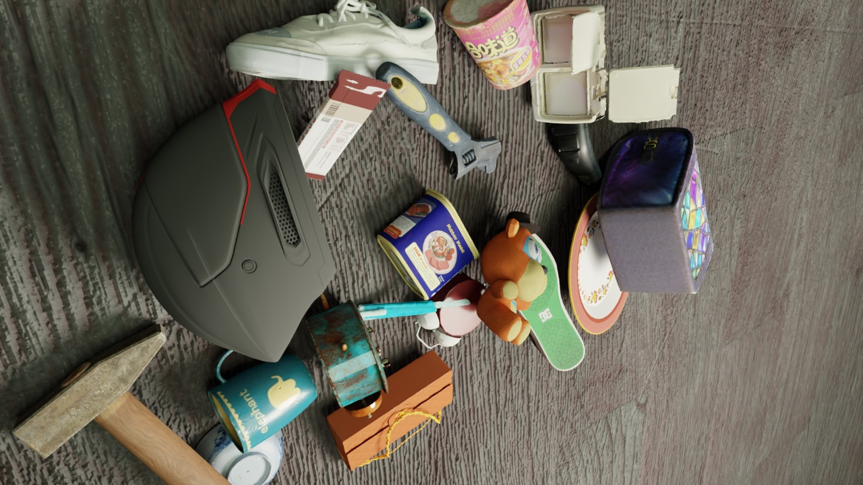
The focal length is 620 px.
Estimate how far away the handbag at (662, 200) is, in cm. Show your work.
Opposite edges: (637, 131), (667, 293)
Physical size ≈ 25.3 cm
Size in pixels = √((667 − 637)² + (293 − 131)²) = 165 px
Distance = focal length × physical size / size in pixels = 620 × 25.3 / 165 = 95.1 cm
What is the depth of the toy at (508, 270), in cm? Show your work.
Opposite edges: (519, 212), (508, 342)
Physical size ≈ 17.3 cm
Size in pixels = √((519 − 508)² + (342 − 212)²) = 130 px
Distance = focal length × physical size / size in pixels = 620 × 17.3 / 130 = 82.5 cm
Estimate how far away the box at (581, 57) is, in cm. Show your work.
Opposite edges: (530, 80), (680, 80)
Physical size ≈ 17.8 cm
Size in pixels = 680 − 530 = 150 px
Distance = focal length × physical size / size in pixels = 620 × 17.8 / 150 = 73.6 cm
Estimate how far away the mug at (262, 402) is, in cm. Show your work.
Opposite edges: (217, 416), (301, 360)
Physical size ≈ 11.7 cm
Size in pixels = √((301 − 217)² + (416 − 360)²) = 101 px
Distance = focal length × physical size / size in pixels = 620 × 11.7 / 101 = 71.8 cm
